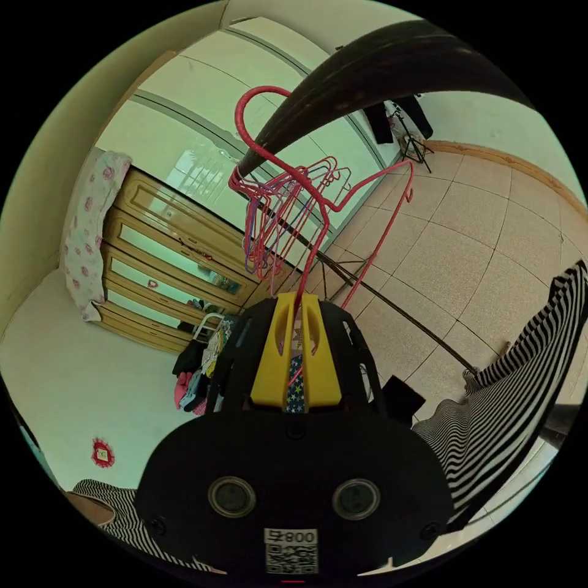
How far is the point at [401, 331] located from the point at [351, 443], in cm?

155.3 centimeters

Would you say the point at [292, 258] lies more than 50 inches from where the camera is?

yes

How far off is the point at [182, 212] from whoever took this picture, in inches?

58.6 inches

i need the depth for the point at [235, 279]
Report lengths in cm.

219.5 centimeters

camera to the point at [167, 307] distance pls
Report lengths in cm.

197.0 centimeters

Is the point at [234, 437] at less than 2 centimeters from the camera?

no

